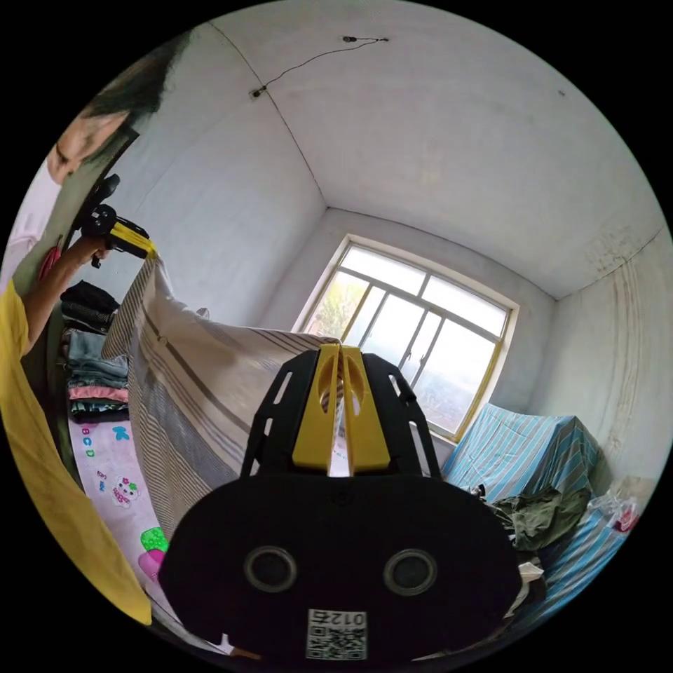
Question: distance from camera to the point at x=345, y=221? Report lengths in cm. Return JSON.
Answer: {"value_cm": 278.0}

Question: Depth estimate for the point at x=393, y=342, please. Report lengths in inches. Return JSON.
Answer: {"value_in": 101.2}

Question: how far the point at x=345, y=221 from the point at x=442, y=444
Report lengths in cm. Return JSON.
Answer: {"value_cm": 345.0}

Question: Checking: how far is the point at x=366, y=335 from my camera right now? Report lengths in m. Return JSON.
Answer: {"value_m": 2.693}

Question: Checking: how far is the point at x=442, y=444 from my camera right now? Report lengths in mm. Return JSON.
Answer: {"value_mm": 2018}

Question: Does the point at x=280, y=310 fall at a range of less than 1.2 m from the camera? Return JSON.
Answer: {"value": false}

